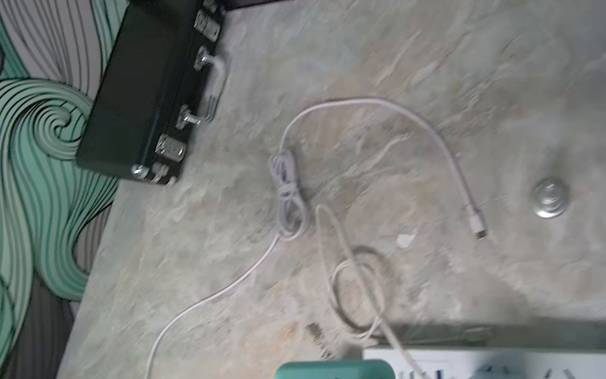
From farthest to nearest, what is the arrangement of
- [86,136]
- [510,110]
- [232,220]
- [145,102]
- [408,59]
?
[86,136]
[145,102]
[232,220]
[408,59]
[510,110]

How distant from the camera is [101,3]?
2.150 ft

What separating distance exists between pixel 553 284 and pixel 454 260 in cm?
8.4

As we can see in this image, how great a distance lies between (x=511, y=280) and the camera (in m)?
0.287

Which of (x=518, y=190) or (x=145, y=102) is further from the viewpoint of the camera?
(x=145, y=102)

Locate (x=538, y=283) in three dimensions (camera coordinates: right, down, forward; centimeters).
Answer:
(20.5, 7.6, 27.5)

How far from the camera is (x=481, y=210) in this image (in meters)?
0.316

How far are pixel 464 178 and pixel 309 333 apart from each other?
23.0 cm

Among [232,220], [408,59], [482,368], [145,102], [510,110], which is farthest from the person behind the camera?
[145,102]

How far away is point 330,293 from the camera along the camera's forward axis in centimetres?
38.0

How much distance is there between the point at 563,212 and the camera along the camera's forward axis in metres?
0.275

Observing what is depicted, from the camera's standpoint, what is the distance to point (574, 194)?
0.276m

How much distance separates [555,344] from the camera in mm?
257

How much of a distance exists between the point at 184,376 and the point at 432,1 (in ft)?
1.778

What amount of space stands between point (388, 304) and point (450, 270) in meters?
0.071

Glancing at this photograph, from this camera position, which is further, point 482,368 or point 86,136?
point 86,136

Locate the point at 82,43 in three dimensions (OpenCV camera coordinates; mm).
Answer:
(-357, -224, 645)

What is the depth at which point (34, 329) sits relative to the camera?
64.0cm

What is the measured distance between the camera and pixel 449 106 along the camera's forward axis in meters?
0.363

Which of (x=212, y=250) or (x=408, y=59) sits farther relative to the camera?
(x=212, y=250)

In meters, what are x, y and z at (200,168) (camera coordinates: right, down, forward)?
(-0.151, -0.029, 0.564)

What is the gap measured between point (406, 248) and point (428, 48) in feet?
0.720

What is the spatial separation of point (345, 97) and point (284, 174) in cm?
11.9
